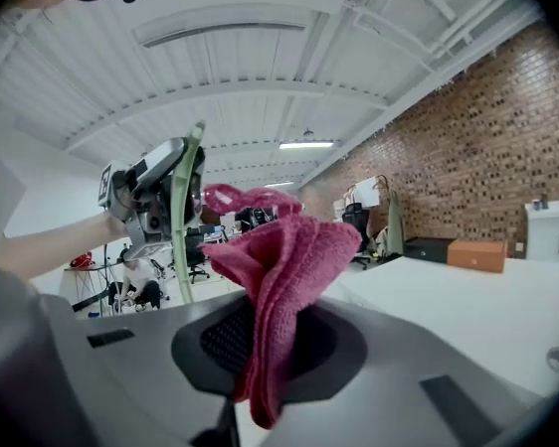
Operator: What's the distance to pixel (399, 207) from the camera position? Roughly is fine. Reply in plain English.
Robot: In this image, the depth of pixel (399, 207) is roughly 2.00 metres.
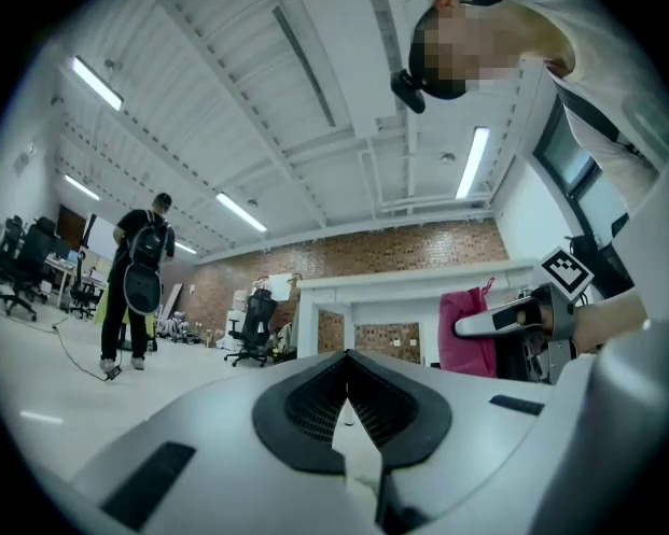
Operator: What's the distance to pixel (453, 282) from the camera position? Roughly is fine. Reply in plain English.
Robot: In this image, the depth of pixel (453, 282) is roughly 0.40 metres.
